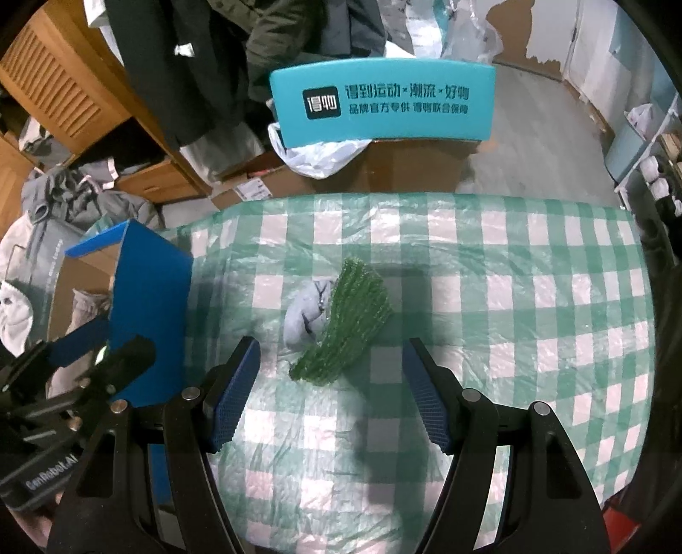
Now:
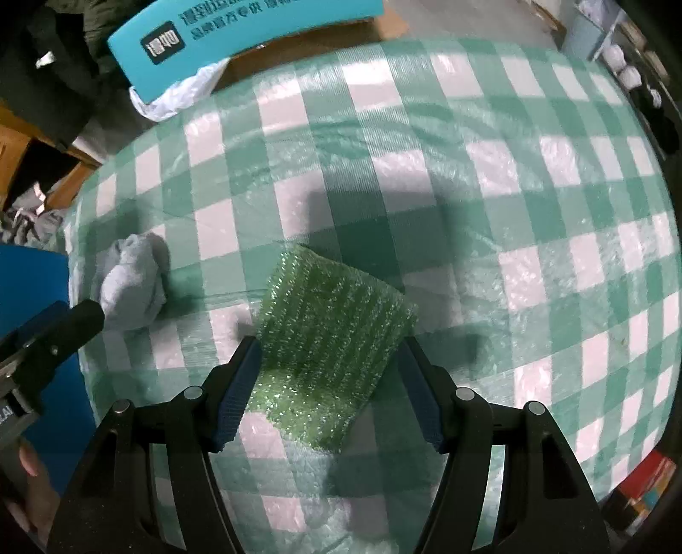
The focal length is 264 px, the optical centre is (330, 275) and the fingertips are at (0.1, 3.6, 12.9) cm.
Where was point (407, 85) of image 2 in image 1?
[511, 232]
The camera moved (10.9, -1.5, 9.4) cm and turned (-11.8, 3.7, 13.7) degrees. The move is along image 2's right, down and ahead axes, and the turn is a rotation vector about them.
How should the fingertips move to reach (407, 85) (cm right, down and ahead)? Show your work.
Match in image 1: (511, 232)
Lens distortion: too large to triangulate
Depth ≈ 12.9 cm
Right of the camera ≈ 4.8 cm
Down from the camera ≈ -12.0 cm
From the fingertips = (right, down, depth) - fingertips = (4.8, -12.0, 12.9) - (0.1, 3.6, 12.9) = (4.7, -15.6, 0.0) cm
Would the fingertips close on that exact spot? no
